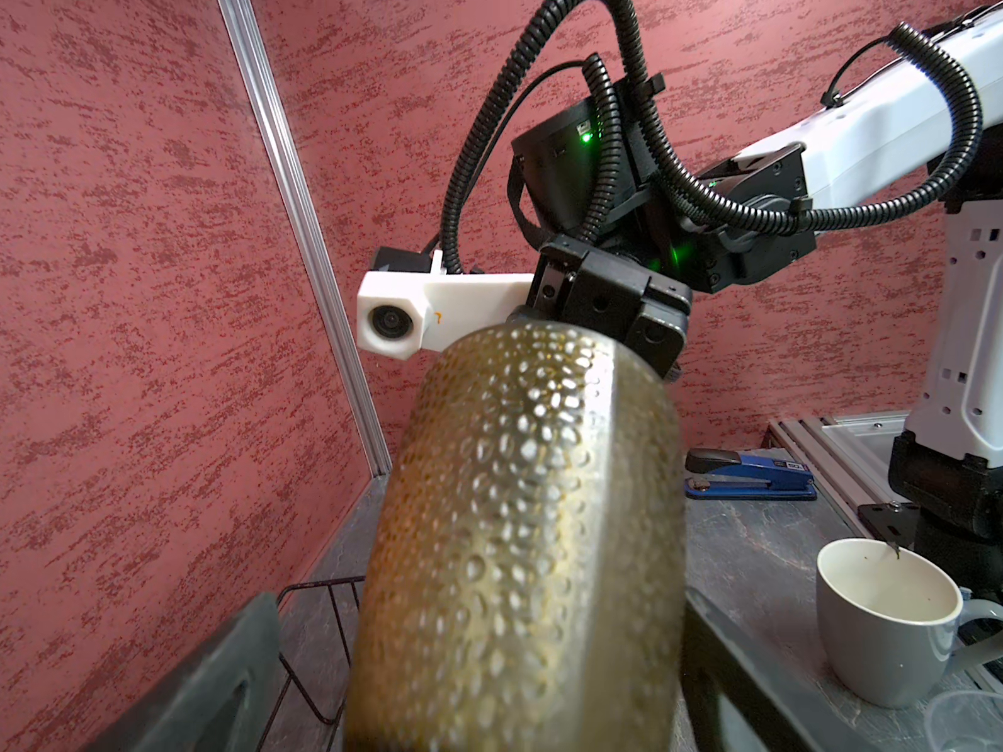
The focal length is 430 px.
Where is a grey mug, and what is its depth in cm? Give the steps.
Location: (900, 659)
Edge pixels: (858, 695), (938, 567)
Span in the image = √((938 - 858)² + (695 - 567)²) = 151 px
Real span ≈ 11.6 cm
Depth = focal length × real span / span in the image = 430 × 11.6 / 151 = 33.0 cm
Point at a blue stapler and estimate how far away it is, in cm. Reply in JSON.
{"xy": [736, 477], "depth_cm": 57.7}
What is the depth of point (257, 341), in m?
0.626
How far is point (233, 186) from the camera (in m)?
0.620
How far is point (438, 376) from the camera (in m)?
0.101
